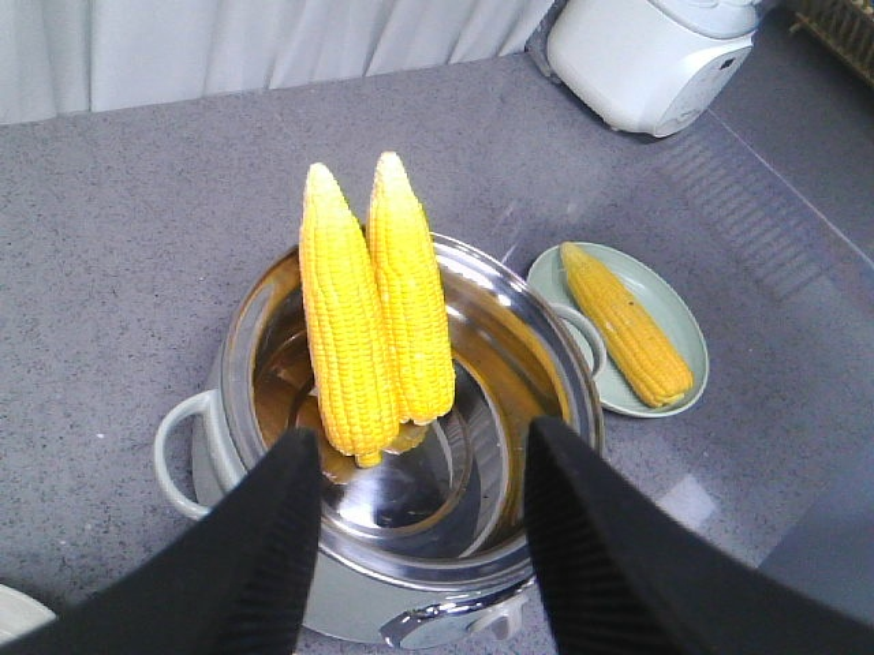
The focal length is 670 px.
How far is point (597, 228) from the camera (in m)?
0.791
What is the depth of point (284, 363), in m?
0.448
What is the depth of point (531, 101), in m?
0.910
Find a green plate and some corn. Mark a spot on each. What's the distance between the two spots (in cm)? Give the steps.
Green plate: at (653, 292), depth ≈ 71.6 cm
Corn: at (657, 371), depth ≈ 61.0 cm
Gap in the image plane ≈ 7.9 cm
Depth gap = 71.6 - 61.0 = 10.6 cm
Distance = √(gap in the image plane² + depth gap²) = √(7.9² + 10.6²) = 13.2 cm
